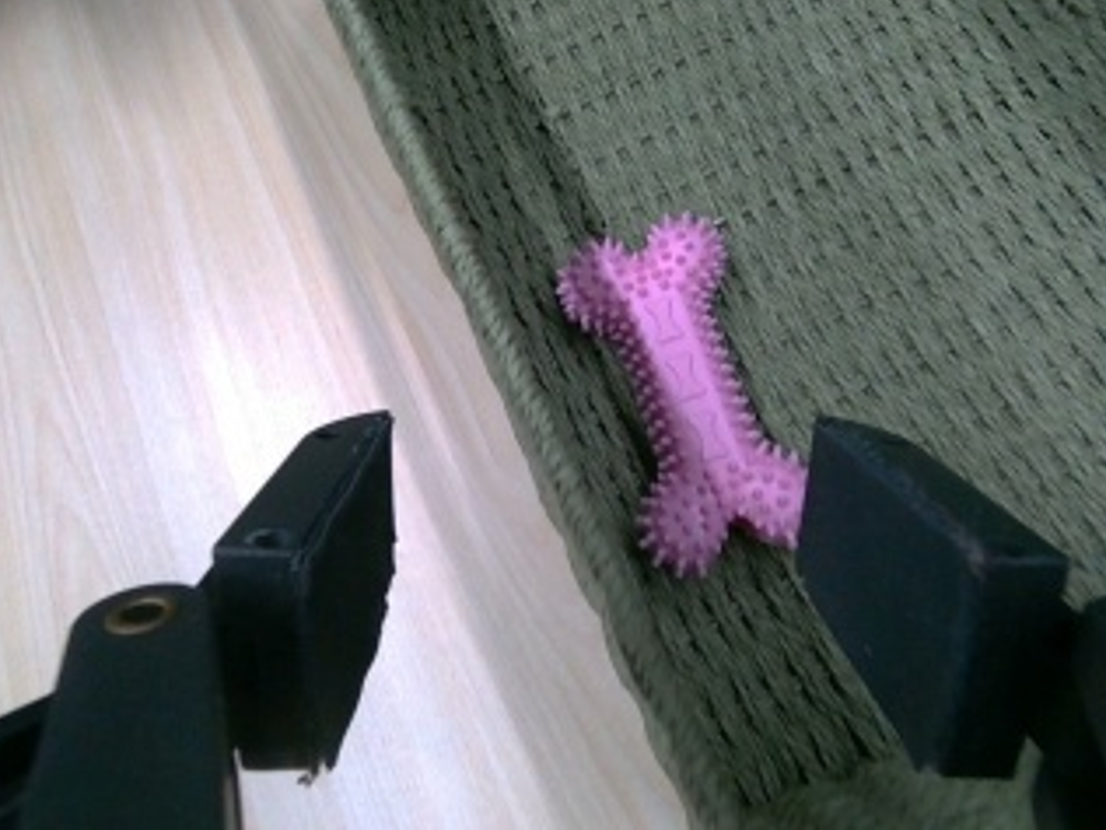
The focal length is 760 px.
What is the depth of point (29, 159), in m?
0.341
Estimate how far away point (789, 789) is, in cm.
23.4
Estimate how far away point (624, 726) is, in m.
0.248
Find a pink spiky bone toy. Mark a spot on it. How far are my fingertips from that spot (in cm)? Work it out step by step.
Where the fingertips would meet: pixel (584, 453), depth ≈ 11.2 cm
Pink spiky bone toy: pixel (684, 400), depth ≈ 24.2 cm
Ahead = object depth − fingertip depth = 24.2 − 11.2 = 13.0 cm
Right of the fingertips ≈ 4.2 cm
Down from the fingertips ≈ -0.9 cm
Distance = √(ahead² + right² + down²) = √(13.0² + 4.2² + (-0.9)²) = 13.7 cm
